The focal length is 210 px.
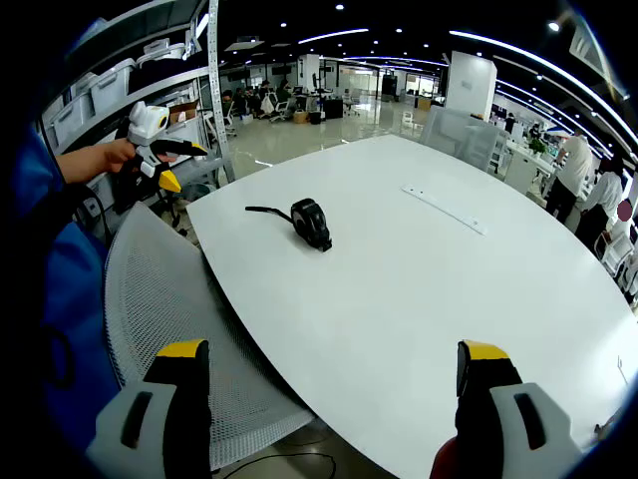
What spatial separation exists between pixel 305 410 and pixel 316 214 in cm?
34.3

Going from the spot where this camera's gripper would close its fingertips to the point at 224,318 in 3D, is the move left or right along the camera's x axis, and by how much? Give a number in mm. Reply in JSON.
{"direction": "left", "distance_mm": 190}

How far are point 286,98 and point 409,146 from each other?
207.33 inches

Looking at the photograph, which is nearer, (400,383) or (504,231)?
(400,383)

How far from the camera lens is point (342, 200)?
579 mm

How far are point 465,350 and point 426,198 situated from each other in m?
0.607

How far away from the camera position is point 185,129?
941 mm

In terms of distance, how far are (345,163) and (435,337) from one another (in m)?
0.676

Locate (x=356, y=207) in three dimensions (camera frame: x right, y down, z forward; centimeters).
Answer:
(7.7, -10.0, 55.4)

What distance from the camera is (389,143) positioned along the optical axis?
0.992 m

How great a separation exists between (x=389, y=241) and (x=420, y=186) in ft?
1.069

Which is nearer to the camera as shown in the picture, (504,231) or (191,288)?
(191,288)

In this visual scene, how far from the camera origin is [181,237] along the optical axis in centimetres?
40.1

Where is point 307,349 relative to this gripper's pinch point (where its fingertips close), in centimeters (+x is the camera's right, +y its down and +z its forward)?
(-3.4, 9.7, 16.7)

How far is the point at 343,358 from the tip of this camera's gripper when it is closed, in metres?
0.191

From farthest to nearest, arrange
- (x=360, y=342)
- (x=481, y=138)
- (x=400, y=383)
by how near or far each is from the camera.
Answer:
1. (x=481, y=138)
2. (x=360, y=342)
3. (x=400, y=383)

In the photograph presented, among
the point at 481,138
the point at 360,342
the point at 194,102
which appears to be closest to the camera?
the point at 360,342

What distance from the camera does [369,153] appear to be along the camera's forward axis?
2.834 feet

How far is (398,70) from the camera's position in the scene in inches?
178.81

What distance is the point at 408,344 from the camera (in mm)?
292

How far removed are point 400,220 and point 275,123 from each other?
17.567 feet

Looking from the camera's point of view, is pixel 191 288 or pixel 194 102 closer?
pixel 191 288

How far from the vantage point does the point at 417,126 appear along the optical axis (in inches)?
169.94

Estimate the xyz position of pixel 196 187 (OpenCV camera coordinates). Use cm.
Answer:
(-97.1, -43.0, 132.0)

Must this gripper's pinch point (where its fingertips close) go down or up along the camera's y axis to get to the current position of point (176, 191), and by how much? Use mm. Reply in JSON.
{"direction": "up", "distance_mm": 156}

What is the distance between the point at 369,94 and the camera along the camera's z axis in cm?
521.0

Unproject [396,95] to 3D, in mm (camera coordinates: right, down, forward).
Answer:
(2119, -4593, 5071)
